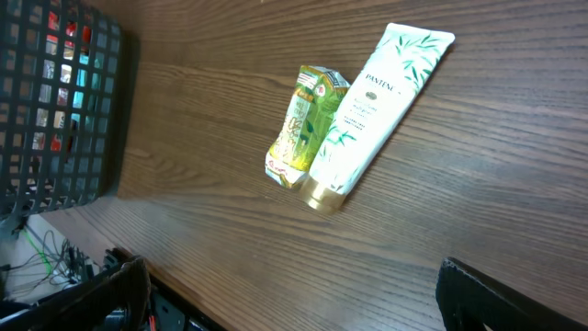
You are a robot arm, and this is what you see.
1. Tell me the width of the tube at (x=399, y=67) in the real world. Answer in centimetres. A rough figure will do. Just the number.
6
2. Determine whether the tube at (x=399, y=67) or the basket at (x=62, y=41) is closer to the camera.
tube
